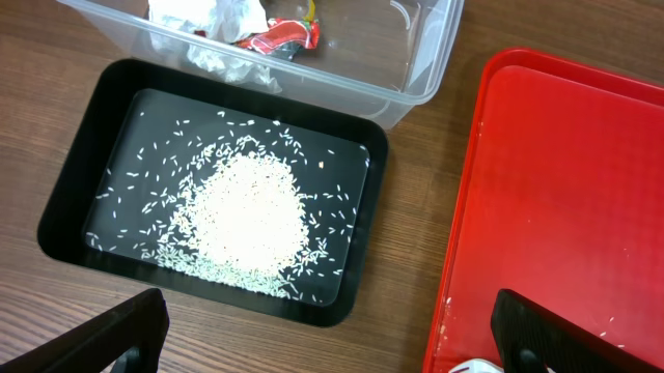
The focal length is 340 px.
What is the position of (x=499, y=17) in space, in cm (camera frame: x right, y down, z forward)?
(19.6, -20.1, 39.2)

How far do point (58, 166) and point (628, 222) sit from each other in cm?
58.5

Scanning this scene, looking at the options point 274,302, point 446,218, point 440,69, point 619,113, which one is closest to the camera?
point 440,69

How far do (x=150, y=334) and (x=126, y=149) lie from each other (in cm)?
30.2

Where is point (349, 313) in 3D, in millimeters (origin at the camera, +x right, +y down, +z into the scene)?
(14, 110, 294)

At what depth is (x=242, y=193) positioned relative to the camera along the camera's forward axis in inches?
13.01

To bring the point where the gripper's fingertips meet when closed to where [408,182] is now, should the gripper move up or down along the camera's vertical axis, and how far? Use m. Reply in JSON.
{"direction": "up", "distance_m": 0.039}

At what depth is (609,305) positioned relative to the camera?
33.5 cm

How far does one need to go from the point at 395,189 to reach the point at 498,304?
0.255 m

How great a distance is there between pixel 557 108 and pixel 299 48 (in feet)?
0.960

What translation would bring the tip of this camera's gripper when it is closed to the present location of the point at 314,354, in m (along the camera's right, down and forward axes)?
(-0.016, 0.122, 0.216)

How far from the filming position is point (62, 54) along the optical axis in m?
0.348

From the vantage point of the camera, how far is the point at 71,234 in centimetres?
30.9

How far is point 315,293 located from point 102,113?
26.6 cm

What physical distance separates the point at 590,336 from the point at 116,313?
0.332 ft

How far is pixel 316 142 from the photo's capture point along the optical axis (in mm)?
345

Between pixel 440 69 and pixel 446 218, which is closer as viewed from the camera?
pixel 440 69

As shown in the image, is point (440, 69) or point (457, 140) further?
point (457, 140)

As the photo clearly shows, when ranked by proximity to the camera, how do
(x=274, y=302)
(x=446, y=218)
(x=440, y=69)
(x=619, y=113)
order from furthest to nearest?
1. (x=619, y=113)
2. (x=446, y=218)
3. (x=274, y=302)
4. (x=440, y=69)

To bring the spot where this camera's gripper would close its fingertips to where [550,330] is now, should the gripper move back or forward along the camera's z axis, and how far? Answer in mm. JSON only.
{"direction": "back", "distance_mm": 24}

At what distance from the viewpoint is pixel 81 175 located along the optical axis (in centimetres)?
30.9

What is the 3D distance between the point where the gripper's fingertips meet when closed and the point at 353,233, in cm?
23.7

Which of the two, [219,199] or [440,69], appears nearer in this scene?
[440,69]

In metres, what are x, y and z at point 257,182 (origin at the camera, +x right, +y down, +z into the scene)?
(-0.074, -0.005, 0.333)

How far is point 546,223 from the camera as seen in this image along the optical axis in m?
0.347

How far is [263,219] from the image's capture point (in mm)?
327

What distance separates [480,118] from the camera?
1.192 ft
